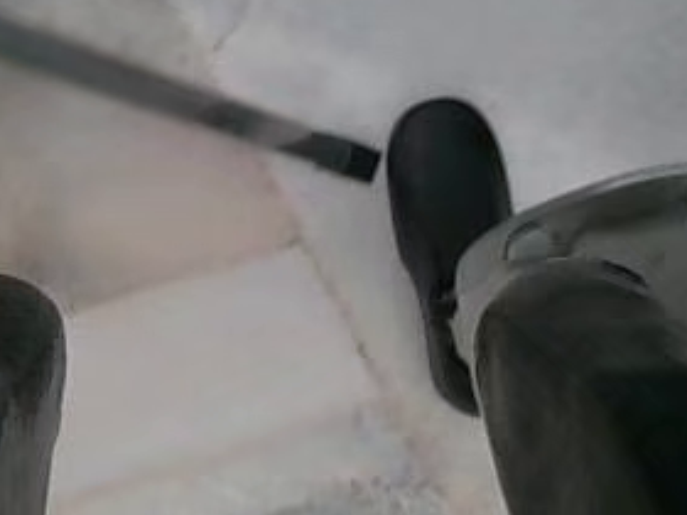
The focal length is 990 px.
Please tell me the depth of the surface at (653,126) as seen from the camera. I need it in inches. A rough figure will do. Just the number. 24
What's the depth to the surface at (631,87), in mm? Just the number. 601
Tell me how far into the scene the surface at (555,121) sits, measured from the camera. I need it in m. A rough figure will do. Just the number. 0.60
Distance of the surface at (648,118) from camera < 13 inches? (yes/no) no
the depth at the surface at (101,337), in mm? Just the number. 619
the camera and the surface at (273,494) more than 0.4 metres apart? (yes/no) yes
